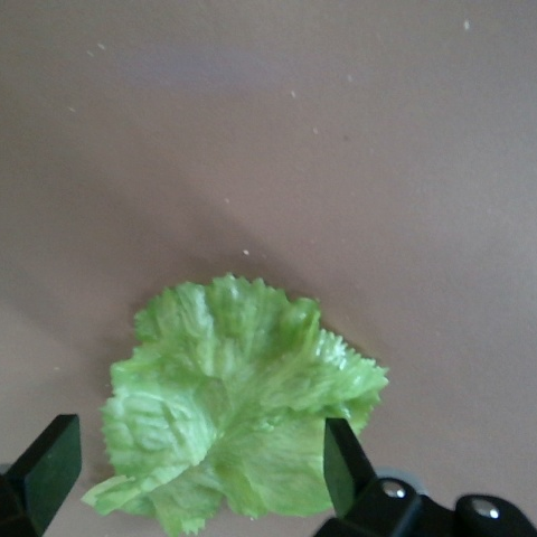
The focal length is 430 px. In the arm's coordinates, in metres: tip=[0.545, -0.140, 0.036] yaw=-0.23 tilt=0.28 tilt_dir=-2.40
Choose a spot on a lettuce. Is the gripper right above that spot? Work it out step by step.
Lettuce: pixel (227, 391)
Where the gripper would land: (219, 385)
Gap right in the image ≈ 0.003 m
Gap up in the image ≈ -0.003 m
Image right, in the arm's axes = (cos(yaw), sin(yaw)) = (cos(-0.23), sin(-0.23)) = (0.974, -0.228)
Image up, in the arm's axes = (-sin(yaw), cos(yaw)) = (0.228, 0.974)
Move = gap right · image right + gap up · image up = 0.003 · (0.974, -0.228) + (-0.003) · (0.228, 0.974) = (0.002, -0.004) m
New position = tip + move = (0.545, -0.140) + (0.002, -0.004) = (0.547, -0.144) m
Length of the move = √(0.002² + (-0.004)²) = 0.004 m
Lined up (within 0.02 m)? 0.004 < 0.02, so yes
